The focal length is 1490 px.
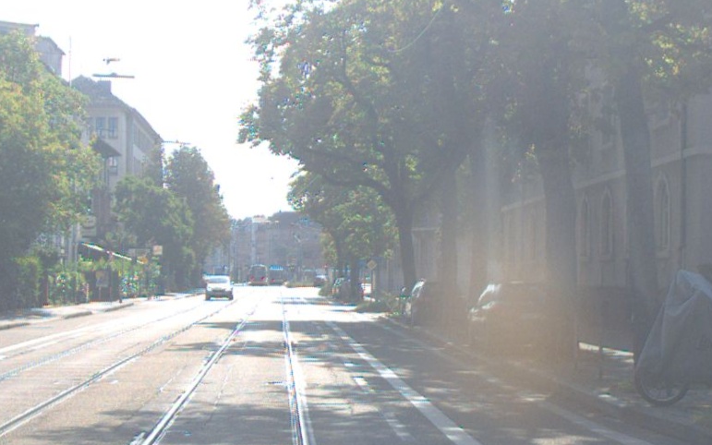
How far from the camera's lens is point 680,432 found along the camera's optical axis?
15.2 metres

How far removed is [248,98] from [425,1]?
84.9 ft

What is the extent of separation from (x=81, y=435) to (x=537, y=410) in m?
6.20

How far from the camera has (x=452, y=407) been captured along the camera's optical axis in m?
17.8

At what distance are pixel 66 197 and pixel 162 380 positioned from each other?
44.6 meters

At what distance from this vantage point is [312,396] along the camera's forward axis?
19.2 m

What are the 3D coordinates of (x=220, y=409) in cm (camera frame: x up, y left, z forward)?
(-204, 155, 1695)

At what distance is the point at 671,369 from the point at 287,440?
564 cm

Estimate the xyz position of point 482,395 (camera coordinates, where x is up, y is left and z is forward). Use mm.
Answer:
(-2222, -1708, 20059)

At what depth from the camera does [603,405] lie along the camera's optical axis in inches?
747

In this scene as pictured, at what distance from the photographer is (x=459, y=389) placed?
21023mm

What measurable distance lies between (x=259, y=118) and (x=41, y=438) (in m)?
42.6

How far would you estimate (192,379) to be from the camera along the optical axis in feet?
71.7

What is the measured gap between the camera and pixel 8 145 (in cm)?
5867

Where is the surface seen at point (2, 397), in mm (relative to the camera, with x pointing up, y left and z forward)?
(-2104, 4450, 18665)

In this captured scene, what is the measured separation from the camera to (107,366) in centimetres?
2497

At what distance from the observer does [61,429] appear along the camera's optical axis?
1467 cm
